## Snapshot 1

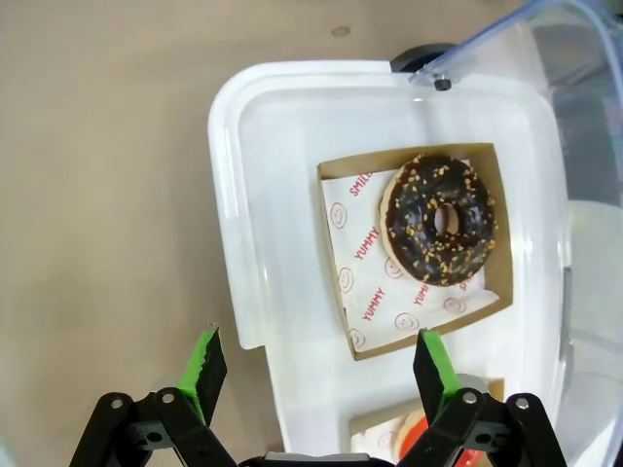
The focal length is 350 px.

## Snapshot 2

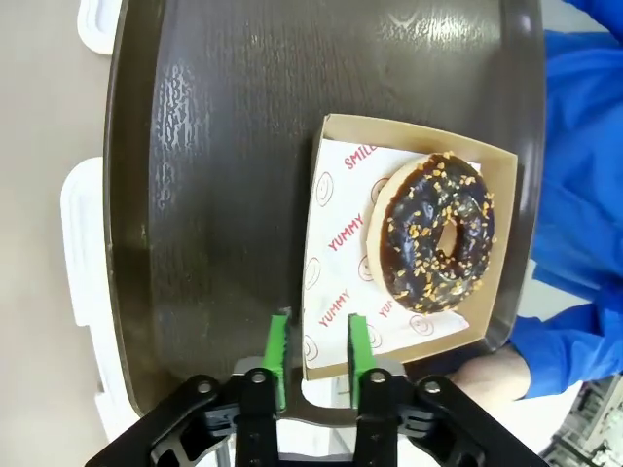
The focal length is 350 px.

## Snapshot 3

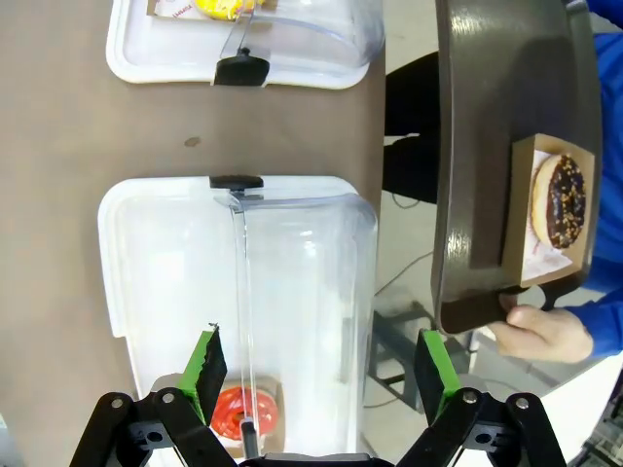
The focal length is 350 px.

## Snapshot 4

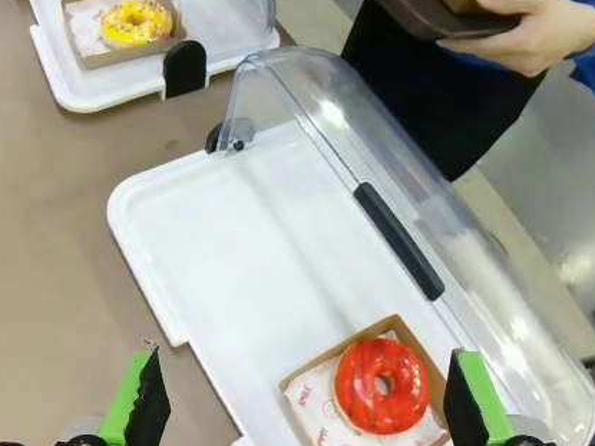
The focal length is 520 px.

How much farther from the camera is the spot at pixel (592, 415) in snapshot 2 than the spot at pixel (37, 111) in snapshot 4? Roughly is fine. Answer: 102 in.
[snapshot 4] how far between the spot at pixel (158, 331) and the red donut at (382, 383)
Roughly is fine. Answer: 8 in.
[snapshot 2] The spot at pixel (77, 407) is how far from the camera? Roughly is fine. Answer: 14 in.
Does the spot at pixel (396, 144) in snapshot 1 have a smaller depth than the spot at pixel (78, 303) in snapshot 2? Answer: Yep.
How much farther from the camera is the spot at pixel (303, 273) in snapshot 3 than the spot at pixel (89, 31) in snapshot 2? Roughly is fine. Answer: 7 in.
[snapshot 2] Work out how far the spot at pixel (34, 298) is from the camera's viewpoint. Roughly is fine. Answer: 13 in.
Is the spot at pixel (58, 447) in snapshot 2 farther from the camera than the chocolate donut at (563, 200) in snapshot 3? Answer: Yep.
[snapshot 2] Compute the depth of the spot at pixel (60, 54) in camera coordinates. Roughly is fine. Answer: 11 in.
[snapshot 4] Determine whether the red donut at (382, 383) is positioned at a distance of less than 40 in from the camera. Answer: Yep.
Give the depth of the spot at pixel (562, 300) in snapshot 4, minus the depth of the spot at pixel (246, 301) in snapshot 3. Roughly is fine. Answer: 51 in.
